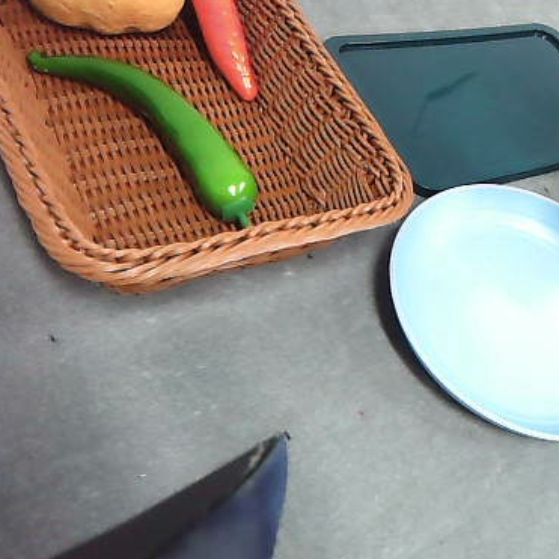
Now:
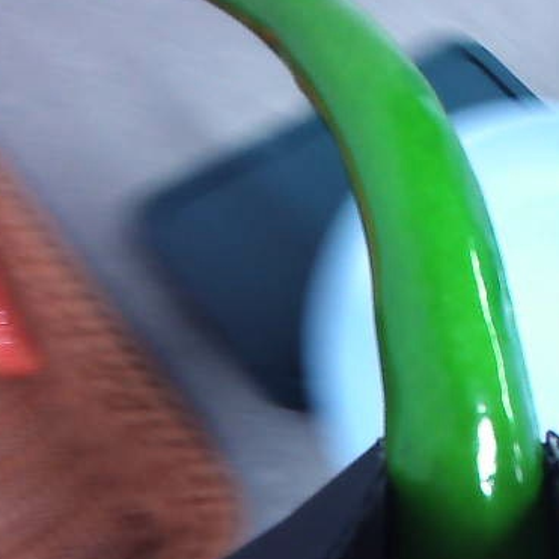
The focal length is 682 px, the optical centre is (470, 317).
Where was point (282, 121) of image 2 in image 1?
[425, 34]
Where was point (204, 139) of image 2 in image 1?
[371, 24]
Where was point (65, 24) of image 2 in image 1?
out of view
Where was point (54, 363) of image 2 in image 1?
[272, 95]
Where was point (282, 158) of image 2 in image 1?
[424, 53]
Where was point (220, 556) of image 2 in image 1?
on the gripper
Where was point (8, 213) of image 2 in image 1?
out of view
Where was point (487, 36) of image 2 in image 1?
out of view
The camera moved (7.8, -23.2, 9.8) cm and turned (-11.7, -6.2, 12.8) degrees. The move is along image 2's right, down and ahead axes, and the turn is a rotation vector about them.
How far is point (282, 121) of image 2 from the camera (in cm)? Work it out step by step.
In image 1: (425, 34)
Lens distortion: small
With the camera's turn undone = (425, 34) rotated by (11.7, 6.2, -12.8) degrees = (413, -132)
Disparity in y = -132 - 121 = -253 px
Pixels from centre = -132 - 317 = -449 px
Depth = (focal length * move down - pixels from centre * move ahead) / disparity = (682 * (-23.2) - (-449) * 9.8) / (-253) = (-15822.4 - (-4400.2)) / (-253) = -11422.2 / (-253) = 45.1 cm
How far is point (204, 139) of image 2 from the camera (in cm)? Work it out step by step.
In image 1: (371, 24)
Lens distortion: small
With the camera's turn undone = (371, 24) rotated by (11.7, 6.2, -12.8) degrees = (353, -126)
Disparity in y = -126 - 139 = -265 px
Pixels from centre = -126 - 317 = -443 px
Depth = (focal length * move down - pixels from centre * move ahead) / disparity = (682 * (-23.2) - (-443) * 9.8) / (-265) = (-15822.4 - (-4341.4)) / (-265) = -11481 / (-265) = 43.3 cm
